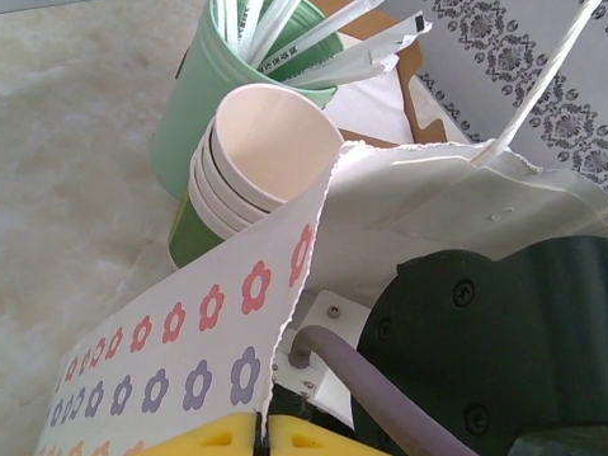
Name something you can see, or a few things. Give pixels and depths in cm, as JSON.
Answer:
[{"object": "straw wrapper", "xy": [315, 37], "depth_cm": 38.0}]

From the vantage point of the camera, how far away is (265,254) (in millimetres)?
119

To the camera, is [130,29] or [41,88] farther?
[130,29]

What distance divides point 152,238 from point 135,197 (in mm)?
39

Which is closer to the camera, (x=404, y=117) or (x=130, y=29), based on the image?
(x=130, y=29)

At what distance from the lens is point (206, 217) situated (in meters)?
0.308

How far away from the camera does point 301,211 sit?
0.114 m

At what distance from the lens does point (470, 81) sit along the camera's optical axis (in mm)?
757

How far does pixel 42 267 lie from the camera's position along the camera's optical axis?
34.4 cm

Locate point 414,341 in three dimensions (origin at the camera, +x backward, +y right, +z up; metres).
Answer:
(-0.121, 0.026, -0.027)

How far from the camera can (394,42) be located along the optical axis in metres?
0.330

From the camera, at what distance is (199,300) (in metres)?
0.138

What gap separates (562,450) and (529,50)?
0.702m

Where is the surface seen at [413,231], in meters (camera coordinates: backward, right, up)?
(-0.169, 0.036, -0.001)

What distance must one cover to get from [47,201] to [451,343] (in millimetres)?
349

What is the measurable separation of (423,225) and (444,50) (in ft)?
2.201

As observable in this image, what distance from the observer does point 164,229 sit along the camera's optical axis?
16.10 inches

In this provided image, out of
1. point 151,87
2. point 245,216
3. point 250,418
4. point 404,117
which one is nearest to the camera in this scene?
point 250,418
